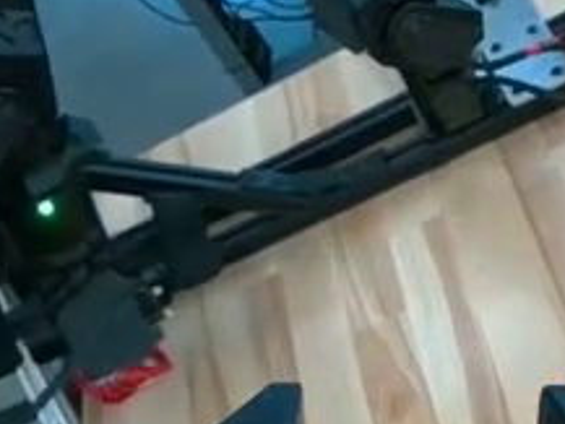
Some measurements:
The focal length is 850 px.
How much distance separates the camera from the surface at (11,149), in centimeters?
approx. 48.0 cm

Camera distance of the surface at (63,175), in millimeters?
approx. 515 mm

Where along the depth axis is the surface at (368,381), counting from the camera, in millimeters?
approx. 554 mm

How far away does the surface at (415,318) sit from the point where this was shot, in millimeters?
approx. 566 mm

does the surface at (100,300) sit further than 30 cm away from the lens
yes

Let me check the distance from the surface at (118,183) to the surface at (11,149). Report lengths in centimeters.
approx. 14.0 cm

